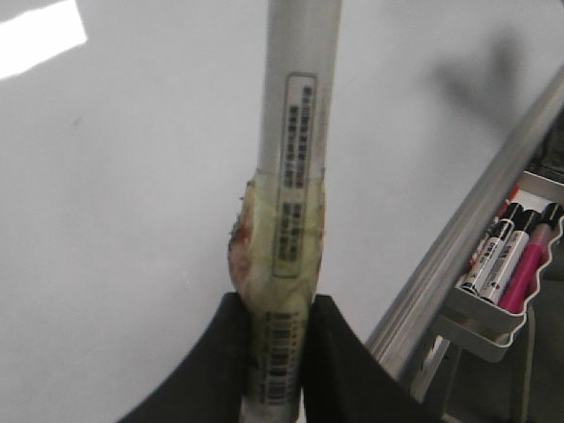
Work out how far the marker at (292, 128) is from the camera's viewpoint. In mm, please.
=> It's 99 mm away.
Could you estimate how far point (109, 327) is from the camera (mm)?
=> Its depth is about 145 mm.
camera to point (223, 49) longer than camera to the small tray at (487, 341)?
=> Nope
